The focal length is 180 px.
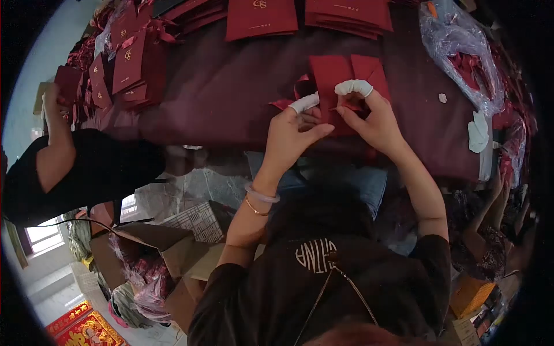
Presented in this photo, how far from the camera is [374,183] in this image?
496mm

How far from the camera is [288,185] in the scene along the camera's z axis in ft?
1.75

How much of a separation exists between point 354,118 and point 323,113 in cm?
4.9

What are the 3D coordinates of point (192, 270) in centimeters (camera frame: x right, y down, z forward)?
(-33.2, 40.0, 61.6)

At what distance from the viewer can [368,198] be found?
489 millimetres

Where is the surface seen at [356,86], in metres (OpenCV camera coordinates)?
(0.110, -0.116, 0.189)

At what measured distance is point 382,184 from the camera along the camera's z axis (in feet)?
1.63

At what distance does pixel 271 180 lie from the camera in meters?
0.28

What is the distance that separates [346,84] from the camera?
19.5 centimetres

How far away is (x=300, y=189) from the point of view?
519 mm

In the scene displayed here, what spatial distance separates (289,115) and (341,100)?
82mm

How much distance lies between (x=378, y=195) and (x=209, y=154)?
95.3 cm

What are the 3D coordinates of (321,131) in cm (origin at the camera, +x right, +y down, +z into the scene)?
(7.4, -6.7, 25.1)

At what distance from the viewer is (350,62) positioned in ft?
0.75

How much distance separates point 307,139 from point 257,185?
0.348 ft

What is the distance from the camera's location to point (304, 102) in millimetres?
244
